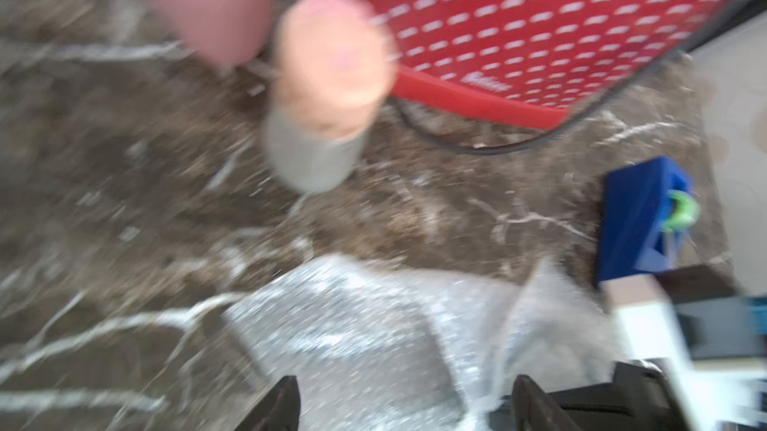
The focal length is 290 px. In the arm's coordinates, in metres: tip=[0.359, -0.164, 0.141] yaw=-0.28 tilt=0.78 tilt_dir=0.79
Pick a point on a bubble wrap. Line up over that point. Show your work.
Bubble wrap: pixel (395, 351)
Spot straight below the gripper: (329, 336)
Offset right in the picture ≈ 0.052 m
Offset up in the picture ≈ -0.014 m
Picture right, in the arm's axes = (cos(yaw), sin(yaw)) = (cos(-0.28), sin(-0.28)) = (0.961, -0.276)
Picture up, in the arm's axes = (-sin(yaw), cos(yaw)) = (0.276, 0.961)
Move = offset right × picture right + offset up × picture up = 0.052 × (0.961, -0.276) + (-0.014) × (0.276, 0.961) = (0.046, -0.028) m
New position = tip + move = (0.359, -0.164) + (0.046, -0.028) = (0.405, -0.192) m
Distance to move = √(0.046² + (-0.028)²) = 0.054 m
Lined up before the move (within 0.02 m)? 0.054 ≥ 0.02, so no
